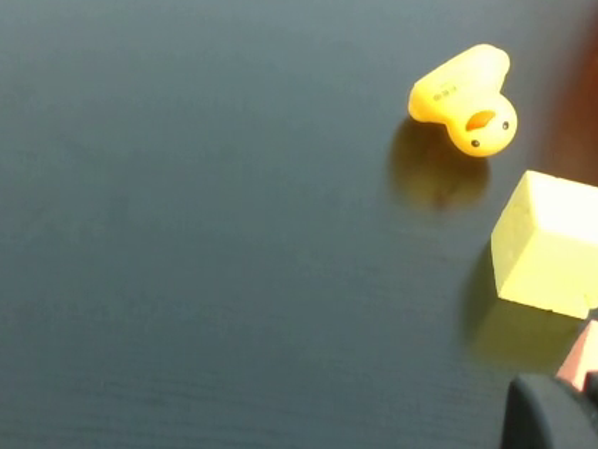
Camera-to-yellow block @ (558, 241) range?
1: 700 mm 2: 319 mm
2
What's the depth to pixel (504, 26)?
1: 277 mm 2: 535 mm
2
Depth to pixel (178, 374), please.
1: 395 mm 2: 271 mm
2
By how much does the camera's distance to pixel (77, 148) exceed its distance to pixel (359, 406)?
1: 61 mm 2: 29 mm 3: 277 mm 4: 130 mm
1
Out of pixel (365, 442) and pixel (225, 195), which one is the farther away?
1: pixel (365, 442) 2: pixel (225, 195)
2
